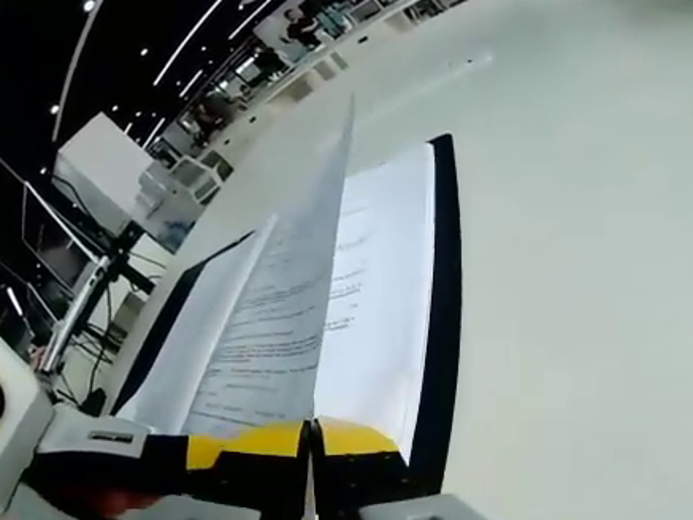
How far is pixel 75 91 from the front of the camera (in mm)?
2779

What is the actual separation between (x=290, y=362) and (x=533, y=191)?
0.567ft

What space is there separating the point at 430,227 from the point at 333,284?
71 mm

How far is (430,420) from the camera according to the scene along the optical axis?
123 mm

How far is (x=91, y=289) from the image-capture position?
498mm

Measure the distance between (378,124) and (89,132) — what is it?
16.493 feet

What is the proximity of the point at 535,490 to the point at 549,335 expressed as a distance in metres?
0.061

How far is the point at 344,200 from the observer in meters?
0.287

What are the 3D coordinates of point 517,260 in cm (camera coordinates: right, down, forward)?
(8.4, 0.0, 14.8)

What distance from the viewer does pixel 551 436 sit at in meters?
0.089

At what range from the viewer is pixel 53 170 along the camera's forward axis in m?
3.230

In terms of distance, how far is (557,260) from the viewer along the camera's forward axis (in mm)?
133

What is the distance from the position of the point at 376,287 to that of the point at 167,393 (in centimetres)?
23.6

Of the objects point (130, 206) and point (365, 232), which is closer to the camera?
point (365, 232)

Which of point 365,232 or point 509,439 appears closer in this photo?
point 509,439

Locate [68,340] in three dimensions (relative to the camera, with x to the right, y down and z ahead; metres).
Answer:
(-0.499, 0.143, 0.441)

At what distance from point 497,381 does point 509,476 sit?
4.0cm

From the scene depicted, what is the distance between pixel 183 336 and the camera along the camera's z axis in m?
0.346

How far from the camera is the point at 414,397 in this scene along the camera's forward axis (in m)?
0.131

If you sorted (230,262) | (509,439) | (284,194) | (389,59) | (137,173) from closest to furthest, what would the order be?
(509,439) → (230,262) → (284,194) → (389,59) → (137,173)

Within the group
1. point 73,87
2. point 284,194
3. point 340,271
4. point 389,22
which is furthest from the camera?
point 73,87

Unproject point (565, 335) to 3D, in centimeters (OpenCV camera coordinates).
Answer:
(8.8, 2.8, 11.0)
